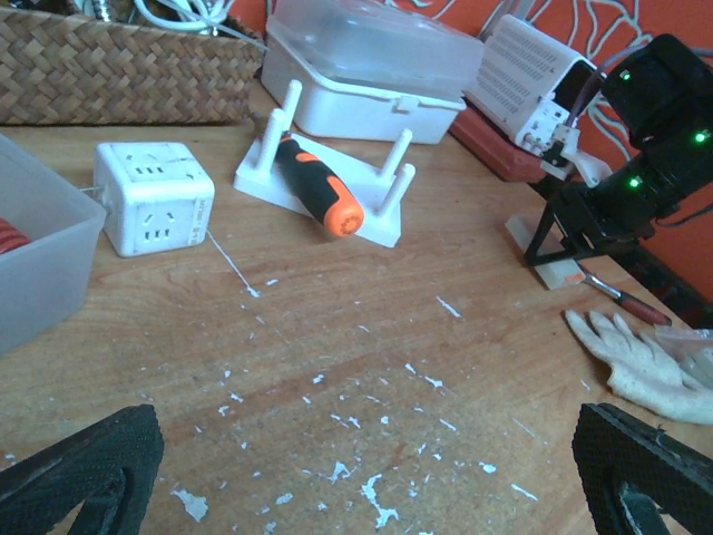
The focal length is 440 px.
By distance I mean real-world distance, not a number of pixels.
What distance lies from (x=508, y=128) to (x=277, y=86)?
0.360 meters

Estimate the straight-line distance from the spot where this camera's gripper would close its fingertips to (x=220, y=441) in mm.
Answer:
159

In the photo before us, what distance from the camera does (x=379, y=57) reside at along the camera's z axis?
0.488 m

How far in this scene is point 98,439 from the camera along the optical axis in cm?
7.5

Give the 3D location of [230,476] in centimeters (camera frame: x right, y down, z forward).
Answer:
(-6.7, 10.1, 21.4)

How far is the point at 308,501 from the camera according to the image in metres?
0.221

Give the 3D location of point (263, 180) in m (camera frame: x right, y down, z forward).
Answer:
(-0.089, -0.082, 0.384)

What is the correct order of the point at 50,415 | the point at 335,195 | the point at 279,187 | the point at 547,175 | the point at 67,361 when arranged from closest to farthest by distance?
the point at 50,415 < the point at 67,361 < the point at 335,195 < the point at 279,187 < the point at 547,175

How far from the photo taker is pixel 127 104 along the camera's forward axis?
0.361 metres

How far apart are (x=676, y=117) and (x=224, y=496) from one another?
42.4cm

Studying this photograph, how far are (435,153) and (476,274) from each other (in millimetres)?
265

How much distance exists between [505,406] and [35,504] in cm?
31.3

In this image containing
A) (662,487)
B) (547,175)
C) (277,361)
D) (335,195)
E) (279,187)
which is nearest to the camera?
(662,487)

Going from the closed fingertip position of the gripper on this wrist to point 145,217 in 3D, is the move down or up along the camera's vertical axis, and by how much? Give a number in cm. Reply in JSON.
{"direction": "up", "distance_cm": 6.7}

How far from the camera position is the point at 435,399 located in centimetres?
30.3

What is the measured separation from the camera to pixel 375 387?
0.291m

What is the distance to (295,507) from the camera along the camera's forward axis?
0.216m

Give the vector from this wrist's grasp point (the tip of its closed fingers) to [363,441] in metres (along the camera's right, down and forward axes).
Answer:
(-0.001, 0.067, 0.162)

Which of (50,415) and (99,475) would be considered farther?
(50,415)

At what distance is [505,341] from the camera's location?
383mm

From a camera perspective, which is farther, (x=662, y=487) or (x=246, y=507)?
(x=246, y=507)

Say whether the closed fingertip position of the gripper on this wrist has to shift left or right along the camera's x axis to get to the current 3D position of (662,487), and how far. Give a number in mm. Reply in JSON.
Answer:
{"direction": "right", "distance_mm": 46}

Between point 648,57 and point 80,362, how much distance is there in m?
0.465

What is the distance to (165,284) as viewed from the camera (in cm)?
28.1

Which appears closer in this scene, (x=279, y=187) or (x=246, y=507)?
(x=246, y=507)

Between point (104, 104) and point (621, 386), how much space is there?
0.500 m

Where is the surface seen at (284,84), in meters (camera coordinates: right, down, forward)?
(-0.095, -0.226, 0.519)
